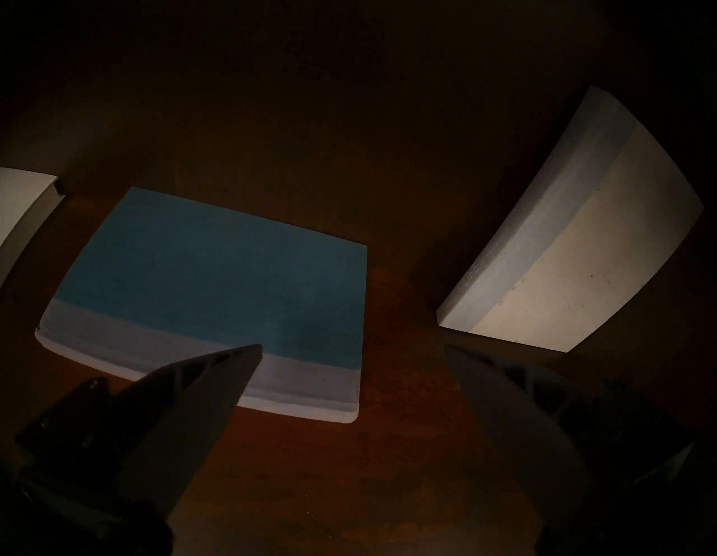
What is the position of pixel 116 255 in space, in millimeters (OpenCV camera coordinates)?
(-189, -17, 192)

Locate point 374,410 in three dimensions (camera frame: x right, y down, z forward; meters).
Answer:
(0.017, 0.109, 0.214)

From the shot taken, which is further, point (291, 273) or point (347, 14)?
point (291, 273)

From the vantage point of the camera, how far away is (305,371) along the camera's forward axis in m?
0.187

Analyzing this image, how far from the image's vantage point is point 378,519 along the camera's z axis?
16.7cm

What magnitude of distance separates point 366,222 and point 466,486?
0.794ft

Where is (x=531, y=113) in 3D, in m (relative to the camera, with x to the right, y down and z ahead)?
(0.124, -0.114, 0.168)

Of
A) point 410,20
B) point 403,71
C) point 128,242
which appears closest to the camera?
point 410,20

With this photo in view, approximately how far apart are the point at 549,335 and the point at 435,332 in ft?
0.462

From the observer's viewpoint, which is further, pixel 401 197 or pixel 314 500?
pixel 401 197

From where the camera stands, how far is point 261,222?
0.254 meters

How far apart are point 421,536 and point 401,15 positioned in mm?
342

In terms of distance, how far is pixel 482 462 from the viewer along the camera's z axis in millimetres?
209

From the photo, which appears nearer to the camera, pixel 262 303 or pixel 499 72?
pixel 499 72

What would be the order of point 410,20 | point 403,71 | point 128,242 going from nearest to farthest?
point 410,20
point 403,71
point 128,242

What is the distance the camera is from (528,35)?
0.129m

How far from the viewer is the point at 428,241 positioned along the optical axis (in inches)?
10.55

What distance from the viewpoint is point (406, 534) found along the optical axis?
165 millimetres

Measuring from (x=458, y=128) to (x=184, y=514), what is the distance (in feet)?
1.046

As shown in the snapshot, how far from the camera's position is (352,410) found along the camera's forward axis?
0.594ft

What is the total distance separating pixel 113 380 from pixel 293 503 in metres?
0.154

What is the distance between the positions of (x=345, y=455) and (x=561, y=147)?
0.876 ft

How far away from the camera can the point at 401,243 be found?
274 millimetres
